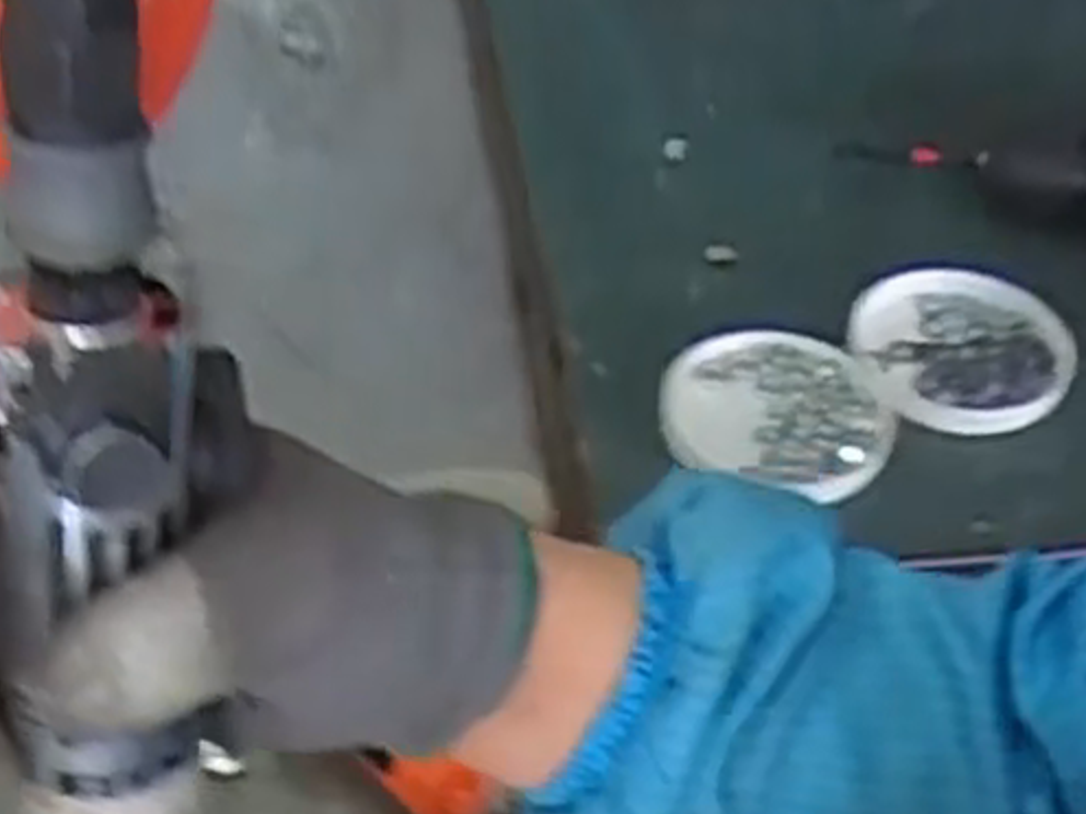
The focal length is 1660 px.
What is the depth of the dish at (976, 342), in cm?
81.5
